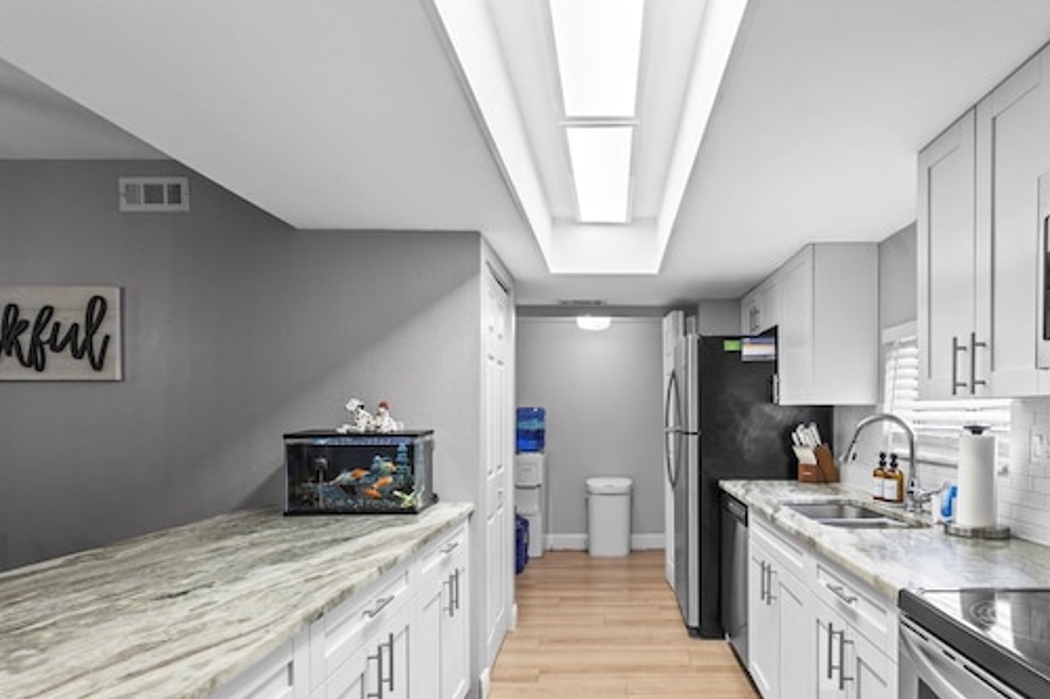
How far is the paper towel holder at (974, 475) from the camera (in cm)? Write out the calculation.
Edge pixels: (981, 426), (977, 537)
Physical size ~ 35.0 cm
Apparent size = sqrt((981 - 977)**2 + (537 - 426)**2) = 111 px
Focal length ~ 680 px
Depth = focal length * physical size / apparent size = 680 * 35.0 / 111 = 214.4 cm
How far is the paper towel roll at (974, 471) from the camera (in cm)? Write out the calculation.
Edge pixels: (975, 425), (974, 529)
Physical size ~ 32.5 cm
Apparent size = sqrt((975 - 974)**2 + (529 - 425)**2) = 104 px
Depth = focal length * physical size / apparent size = 680 * 32.5 / 104 = 212.5 cm
